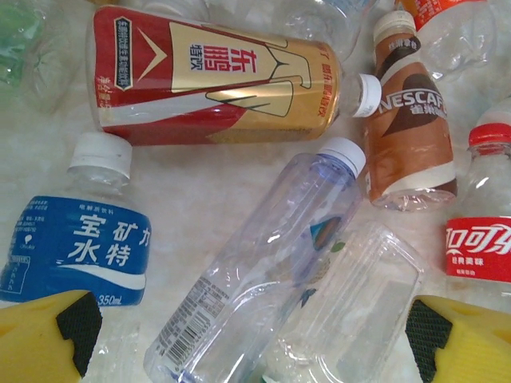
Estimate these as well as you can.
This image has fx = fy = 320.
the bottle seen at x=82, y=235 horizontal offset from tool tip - left: 7.5 cm
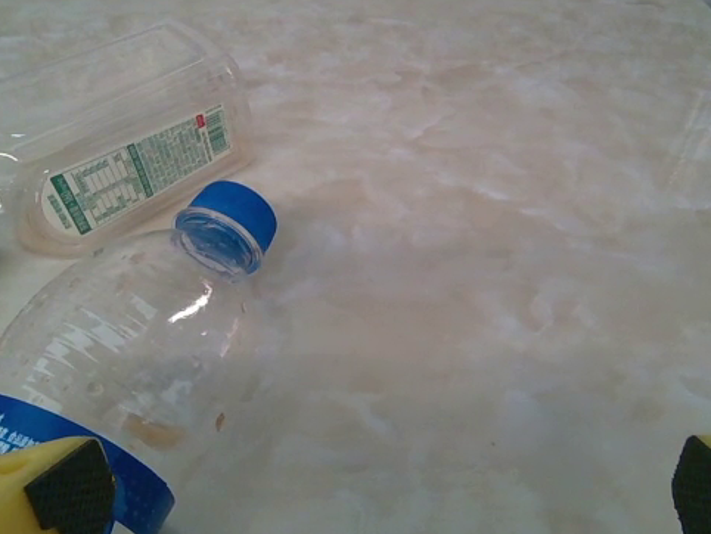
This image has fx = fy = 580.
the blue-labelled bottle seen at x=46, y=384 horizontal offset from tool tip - left: 8.1 cm
